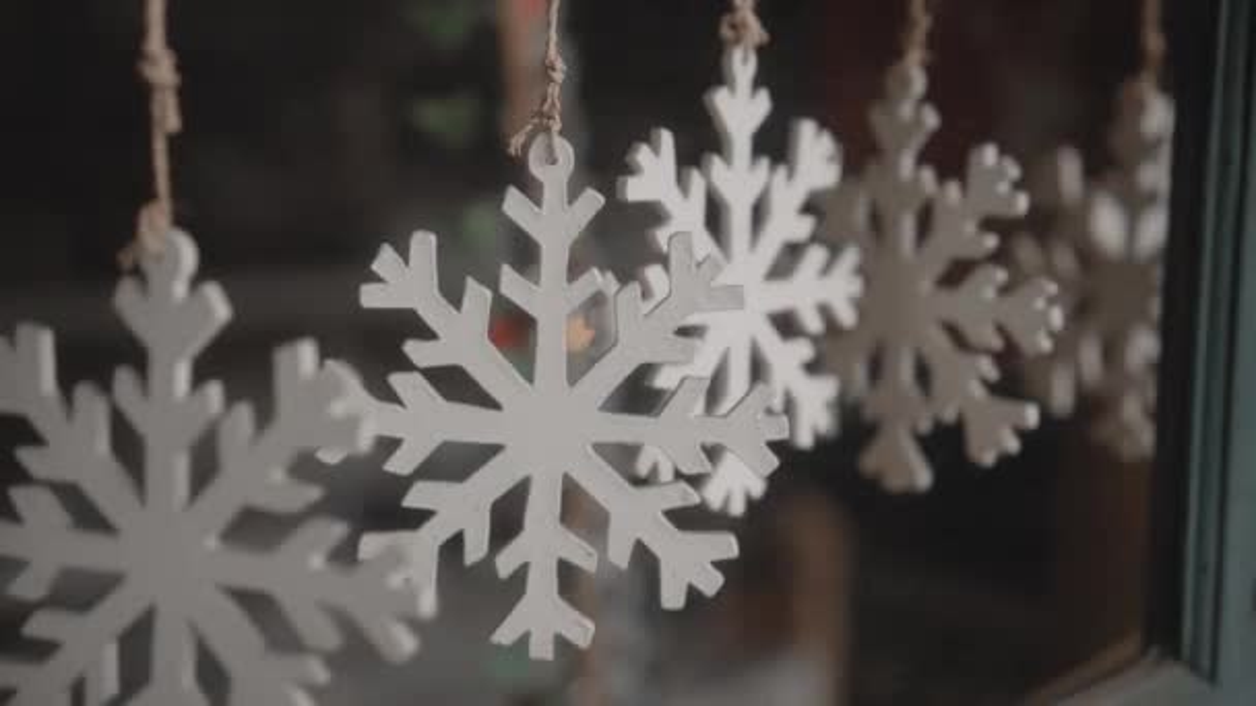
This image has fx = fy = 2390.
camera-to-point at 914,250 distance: 59.3 cm
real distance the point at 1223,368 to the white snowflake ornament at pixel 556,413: 17.4 cm
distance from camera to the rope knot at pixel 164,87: 43.3 cm
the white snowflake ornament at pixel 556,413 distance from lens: 46.2 cm
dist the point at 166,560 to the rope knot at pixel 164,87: 8.5 cm
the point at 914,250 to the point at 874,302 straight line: 2.0 cm
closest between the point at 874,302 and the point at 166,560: the point at 166,560
